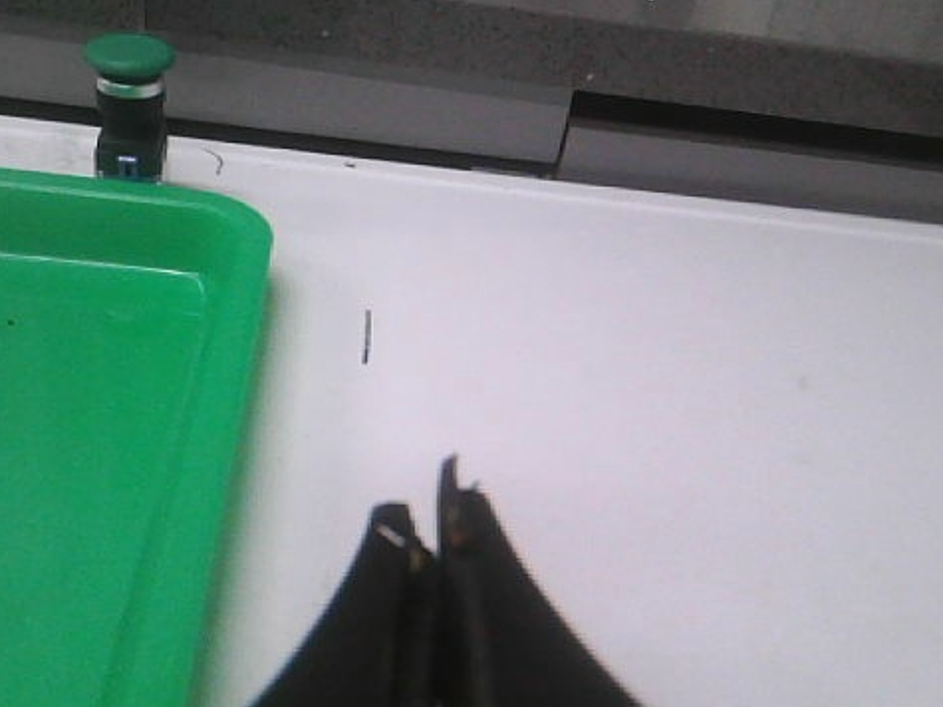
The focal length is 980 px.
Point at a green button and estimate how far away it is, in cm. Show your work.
Position in the image: (124, 56)
Edge pixels: (86, 57), (173, 57)
Span in pixels = 173 - 86 = 87 px
Real span ≈ 3.6 cm
Distance from the camera = focal length × real span / span in pixels = 980 × 3.6 / 87 = 40.6 cm
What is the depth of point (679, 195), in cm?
55.4
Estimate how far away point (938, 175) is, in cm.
55.9
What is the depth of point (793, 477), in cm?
36.8
